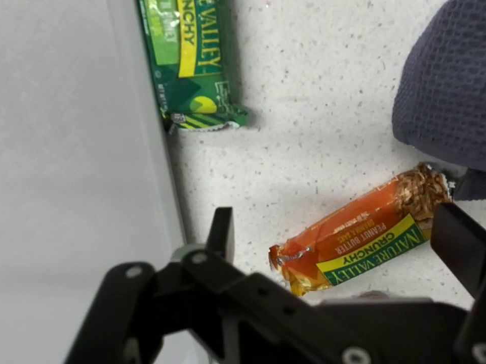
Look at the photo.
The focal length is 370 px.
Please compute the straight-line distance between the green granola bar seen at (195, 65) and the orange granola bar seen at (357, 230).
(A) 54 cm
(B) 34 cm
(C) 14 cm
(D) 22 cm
(C)
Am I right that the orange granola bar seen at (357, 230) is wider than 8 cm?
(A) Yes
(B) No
(B)
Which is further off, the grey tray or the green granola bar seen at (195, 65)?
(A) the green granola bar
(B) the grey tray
(B)
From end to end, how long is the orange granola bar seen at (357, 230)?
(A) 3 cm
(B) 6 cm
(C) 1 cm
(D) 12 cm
(D)
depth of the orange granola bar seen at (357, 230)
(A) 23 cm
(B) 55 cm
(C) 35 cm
(A)
